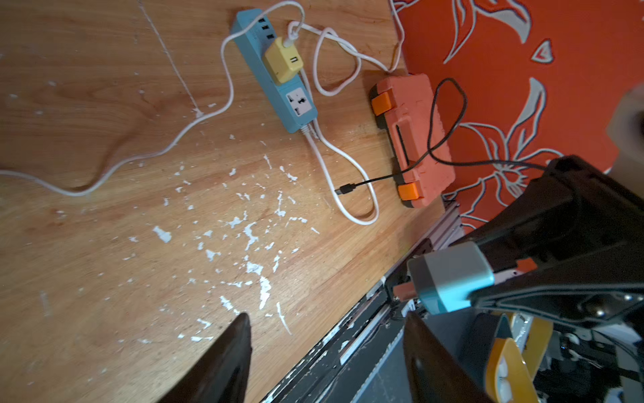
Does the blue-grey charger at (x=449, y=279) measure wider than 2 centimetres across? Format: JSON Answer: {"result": true}
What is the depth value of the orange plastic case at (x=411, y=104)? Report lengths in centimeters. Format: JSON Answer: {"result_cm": 49.7}
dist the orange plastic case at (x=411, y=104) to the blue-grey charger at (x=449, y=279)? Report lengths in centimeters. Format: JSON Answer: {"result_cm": 44.0}
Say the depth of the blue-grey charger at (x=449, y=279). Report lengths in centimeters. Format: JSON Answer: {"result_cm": 14.2}
